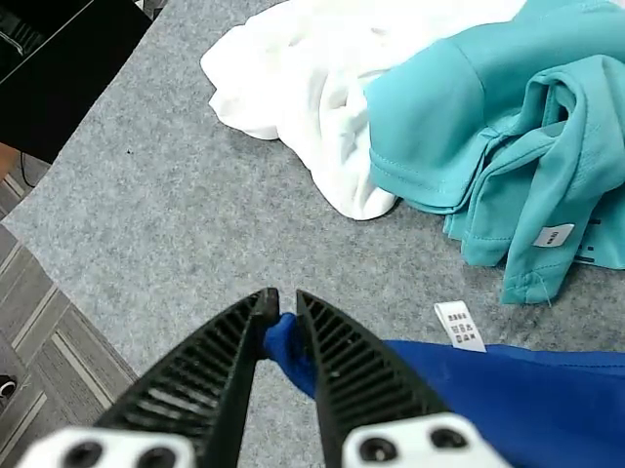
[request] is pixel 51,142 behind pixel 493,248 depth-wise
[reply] yes
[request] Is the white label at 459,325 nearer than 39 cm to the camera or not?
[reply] yes
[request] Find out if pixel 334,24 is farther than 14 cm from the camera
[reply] yes
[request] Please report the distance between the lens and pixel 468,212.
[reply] approximately 25.0 cm
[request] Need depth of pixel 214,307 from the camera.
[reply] approximately 32.2 cm
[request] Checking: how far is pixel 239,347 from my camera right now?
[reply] approximately 10.5 cm
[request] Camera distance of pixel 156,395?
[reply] approximately 8.9 cm
